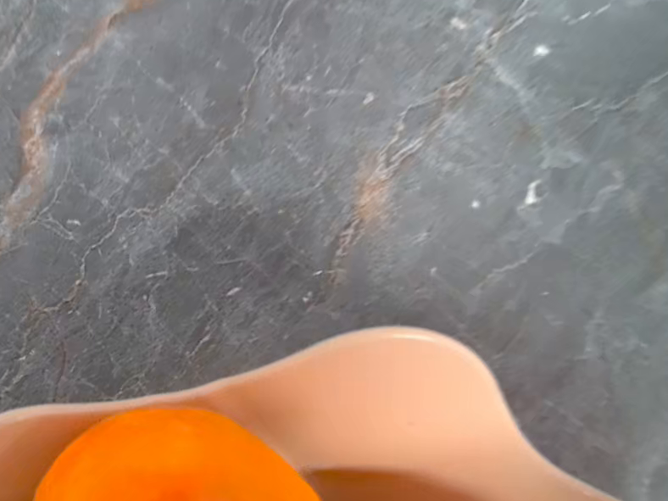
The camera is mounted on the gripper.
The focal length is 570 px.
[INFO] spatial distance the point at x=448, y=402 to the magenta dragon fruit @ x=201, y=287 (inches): can't see any magenta dragon fruit
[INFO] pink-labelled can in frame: false
[INFO] grey marbled tabletop position in the image: x=129, y=75
[INFO] range to the fruit bowl @ x=392, y=385 (inches): 5.3
[INFO] lens-to-point at x=599, y=2 distance (inches): 9.7
[INFO] depth reading for the point at x=153, y=92 (inches): 7.3
